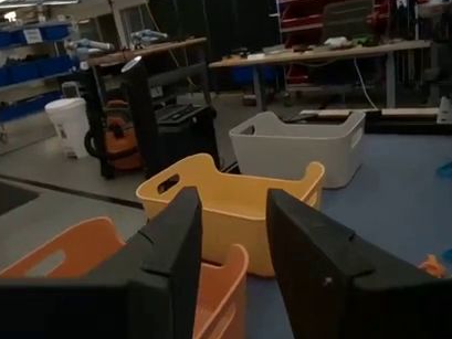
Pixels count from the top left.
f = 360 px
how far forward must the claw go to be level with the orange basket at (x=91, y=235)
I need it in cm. 22.6
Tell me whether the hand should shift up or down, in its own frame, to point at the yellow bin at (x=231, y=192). down
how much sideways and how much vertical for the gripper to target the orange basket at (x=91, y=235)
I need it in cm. 13.3 left and 16.5 down
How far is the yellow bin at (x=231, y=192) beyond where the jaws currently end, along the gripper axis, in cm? 35.5
